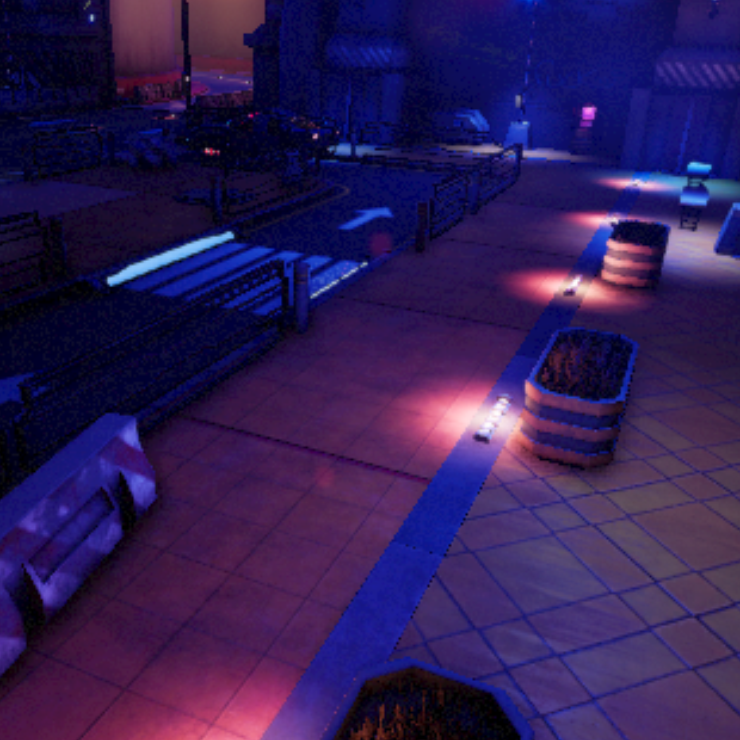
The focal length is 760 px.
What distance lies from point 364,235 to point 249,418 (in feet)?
33.2

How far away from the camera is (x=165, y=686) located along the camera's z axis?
5.31m

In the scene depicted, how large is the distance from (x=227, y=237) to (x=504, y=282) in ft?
21.3

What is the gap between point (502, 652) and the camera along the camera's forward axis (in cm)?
578

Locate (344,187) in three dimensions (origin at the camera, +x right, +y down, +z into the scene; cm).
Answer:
(-81, -566, 2378)

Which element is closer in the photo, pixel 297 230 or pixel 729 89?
pixel 297 230

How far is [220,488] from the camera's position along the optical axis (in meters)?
7.64

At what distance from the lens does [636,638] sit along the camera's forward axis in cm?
600

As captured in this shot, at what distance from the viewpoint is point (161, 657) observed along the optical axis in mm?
5546

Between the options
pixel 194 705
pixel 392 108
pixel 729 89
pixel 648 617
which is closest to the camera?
pixel 194 705

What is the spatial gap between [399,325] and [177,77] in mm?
47923

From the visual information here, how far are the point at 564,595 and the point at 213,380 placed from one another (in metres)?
5.22

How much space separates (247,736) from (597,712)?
7.90 ft

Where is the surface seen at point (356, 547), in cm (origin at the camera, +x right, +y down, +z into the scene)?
(-13, 161, 687)

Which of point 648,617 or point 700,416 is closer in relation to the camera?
point 648,617

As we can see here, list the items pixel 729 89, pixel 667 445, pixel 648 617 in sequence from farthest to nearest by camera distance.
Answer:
pixel 729 89 > pixel 667 445 > pixel 648 617

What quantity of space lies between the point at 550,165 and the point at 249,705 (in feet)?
85.8

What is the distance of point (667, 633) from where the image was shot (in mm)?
6070

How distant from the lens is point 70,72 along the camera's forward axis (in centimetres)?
3987

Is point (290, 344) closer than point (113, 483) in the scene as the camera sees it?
No

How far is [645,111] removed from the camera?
2726 centimetres

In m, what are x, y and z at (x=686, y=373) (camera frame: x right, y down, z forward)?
(4.45, 0.06, 10.93)

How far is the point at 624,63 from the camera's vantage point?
30.4 meters
